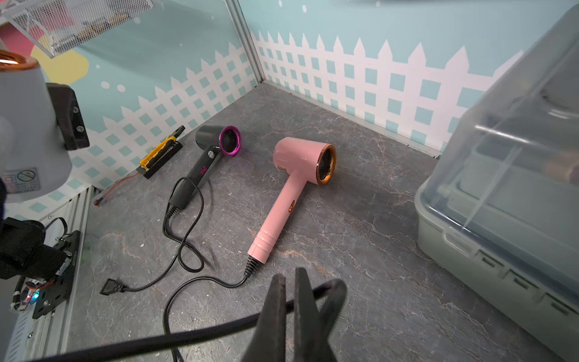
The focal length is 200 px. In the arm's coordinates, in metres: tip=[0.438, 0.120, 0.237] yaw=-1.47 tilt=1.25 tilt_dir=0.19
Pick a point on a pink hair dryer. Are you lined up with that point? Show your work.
Pink hair dryer: at (297, 175)
Where the gripper would land if lowered vertically: (334, 351)
Gap right in the picture: about -0.025 m
Gap up in the picture: about 0.237 m
Picture right, in the arm's axes = (cos(yaw), sin(yaw)) = (cos(-1.47), sin(-1.47)) = (0.101, -0.995)
Picture up, in the arm's axes = (-sin(yaw), cos(yaw)) = (0.995, 0.101)
Move = gap right * picture right + gap up * picture up = -0.025 * (0.101, -0.995) + 0.237 * (0.995, 0.101) = (0.233, 0.049) m
New position = tip + move = (0.438, 0.120) + (0.233, 0.049) = (0.671, 0.169) m
Length of the move = sqrt(0.233^2 + 0.049^2) = 0.238 m
Lined up (within 0.02 m)? 0.238 >= 0.02, so no
